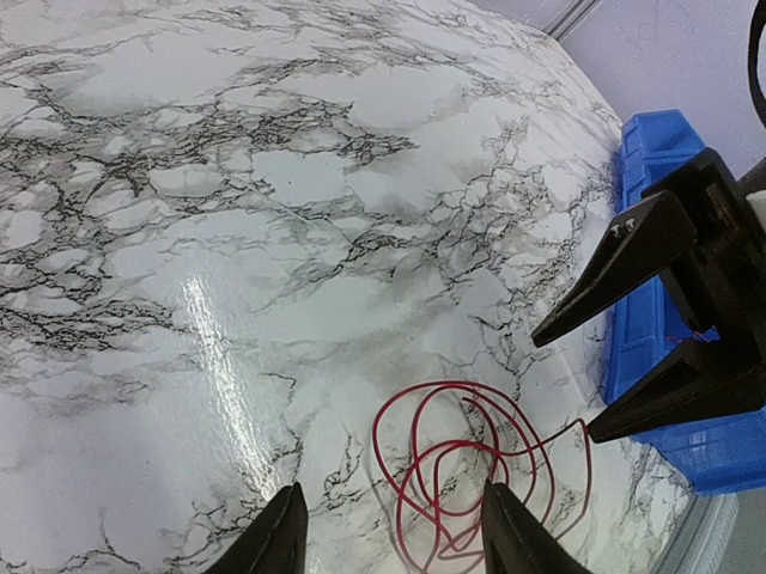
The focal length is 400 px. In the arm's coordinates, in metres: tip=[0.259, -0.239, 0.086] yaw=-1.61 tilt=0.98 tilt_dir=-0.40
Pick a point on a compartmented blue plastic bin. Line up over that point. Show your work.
Compartmented blue plastic bin: at (719, 453)
Going straight down, the gripper lands at: (308, 494)
Offset right in the picture ≈ 0.314 m
Offset up in the picture ≈ -0.008 m, ignoring height (the point only appears above the landing spot because of the viewpoint)
Picture right, in the arm's axes = (cos(yaw), sin(yaw)) = (cos(-1.61), sin(-1.61)) = (-0.039, -0.999)
Picture up, in the arm's axes = (-sin(yaw), cos(yaw)) = (0.999, -0.039)
Move = offset right · picture right + offset up · picture up = 0.314 · (-0.039, -0.999) + (-0.008) · (0.999, -0.039) = (-0.020, -0.313) m
Goal = tip + move = (0.259, -0.239) + (-0.020, -0.313) = (0.239, -0.552) m
Distance to move = √((-0.020)² + (-0.313)²) = 0.314 m
Lined up before the move (within 0.02 m)? 0.314 ≥ 0.02, so no
